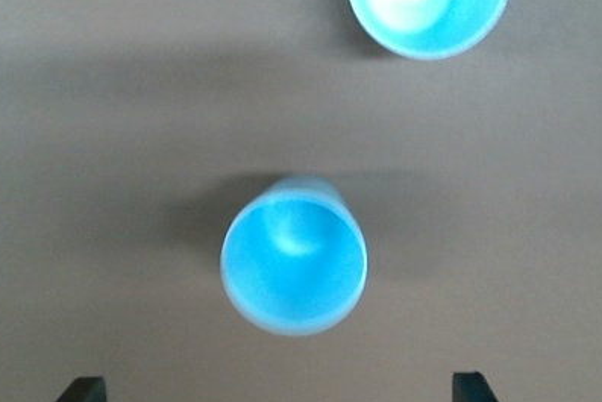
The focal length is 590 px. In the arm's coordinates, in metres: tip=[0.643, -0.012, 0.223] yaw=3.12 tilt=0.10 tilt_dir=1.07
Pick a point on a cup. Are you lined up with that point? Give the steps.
Cup: pixel (294, 249)
Spot straight below the gripper: (317, 186)
Error right in the image ≈ -0.016 m
Error up in the image ≈ -0.043 m
Image right, in the arm's axes = (cos(yaw), sin(yaw)) = (cos(3.12), sin(3.12)) = (-1.000, 0.022)
Image up, in the arm's axes = (-sin(yaw), cos(yaw)) = (-0.022, -1.000)
Move = error right × image right + error up × image up = -0.016 × (-1.000, 0.022) + (-0.043) × (-0.022, -1.000) = (0.017, 0.043) m
Goal = tip + move = (0.643, -0.012) + (0.017, 0.043) = (0.660, 0.031) m
Distance to move = √(0.017² + 0.043²) = 0.046 m
Lined up (within 0.02 m)? 0.046 ≥ 0.02, so no
